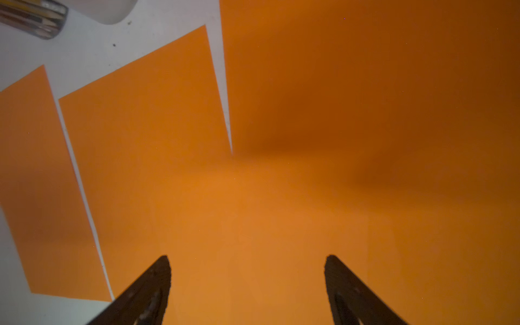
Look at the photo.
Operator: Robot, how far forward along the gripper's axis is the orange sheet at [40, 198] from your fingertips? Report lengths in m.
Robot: 0.155 metres
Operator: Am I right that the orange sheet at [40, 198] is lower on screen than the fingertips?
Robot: no
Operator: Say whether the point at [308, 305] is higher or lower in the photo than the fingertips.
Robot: lower
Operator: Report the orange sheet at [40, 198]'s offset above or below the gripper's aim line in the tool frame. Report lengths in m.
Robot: down by 0.078 metres
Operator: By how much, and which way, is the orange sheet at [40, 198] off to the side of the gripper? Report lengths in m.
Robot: left by 0.316 metres
